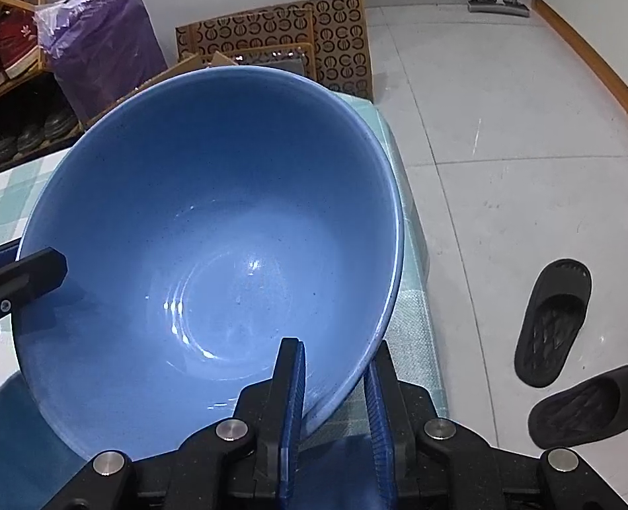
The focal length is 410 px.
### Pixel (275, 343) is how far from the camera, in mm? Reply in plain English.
It's about 197 mm away.

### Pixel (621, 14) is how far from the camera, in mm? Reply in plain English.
It's about 808 mm away.

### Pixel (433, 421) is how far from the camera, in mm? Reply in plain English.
It's about 80 mm away.

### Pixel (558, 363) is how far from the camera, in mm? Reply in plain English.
It's about 628 mm away.

